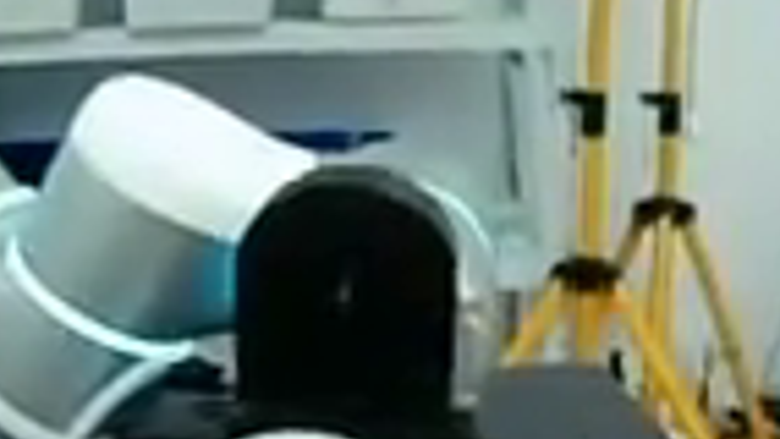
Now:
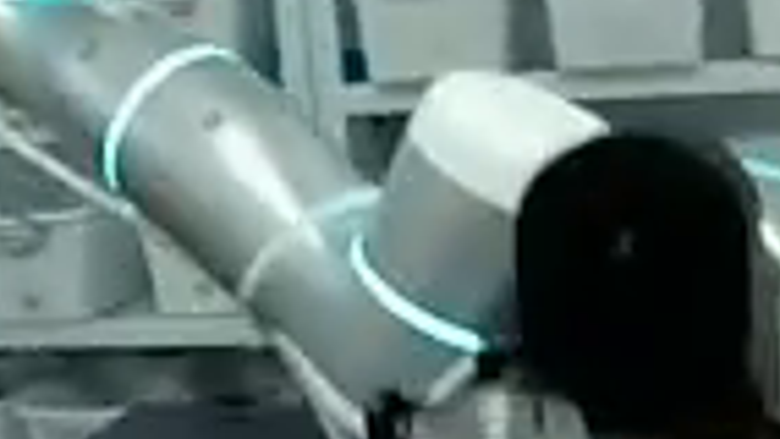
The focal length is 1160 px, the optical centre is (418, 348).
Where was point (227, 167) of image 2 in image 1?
out of view
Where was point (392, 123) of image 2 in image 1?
out of view
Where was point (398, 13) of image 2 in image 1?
out of view
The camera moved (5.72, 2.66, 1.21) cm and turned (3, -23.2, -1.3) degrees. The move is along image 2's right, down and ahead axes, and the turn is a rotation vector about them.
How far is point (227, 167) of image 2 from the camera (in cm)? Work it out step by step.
Same point in image 1: out of view, so can't triangulate
Estimated depth ≈ 55.7 cm
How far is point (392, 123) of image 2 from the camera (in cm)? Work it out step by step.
Same point in image 1: out of view, so can't triangulate
Estimated depth ≈ 204.4 cm
